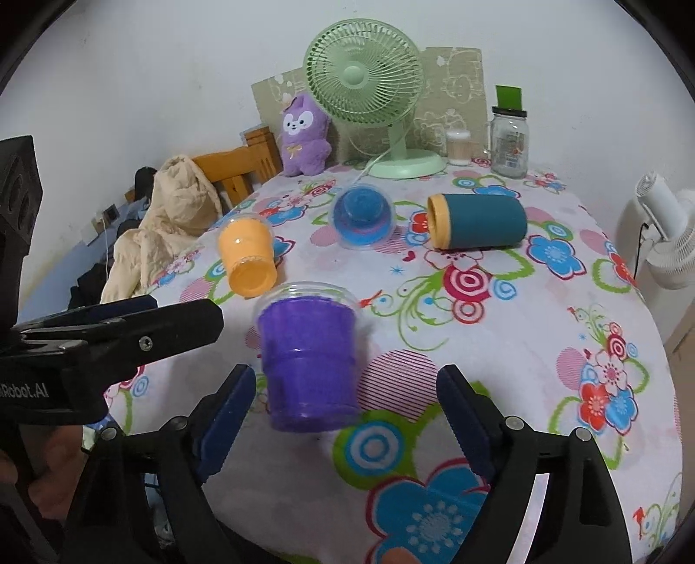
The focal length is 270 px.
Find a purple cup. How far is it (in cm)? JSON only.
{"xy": [305, 322], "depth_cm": 15.3}
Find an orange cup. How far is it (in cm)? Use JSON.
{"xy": [244, 243], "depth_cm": 26.8}
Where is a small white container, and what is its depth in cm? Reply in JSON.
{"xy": [459, 145], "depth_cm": 46.2}
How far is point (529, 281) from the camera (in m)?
0.220
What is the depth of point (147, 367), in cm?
23.9
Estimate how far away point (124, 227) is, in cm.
81.6
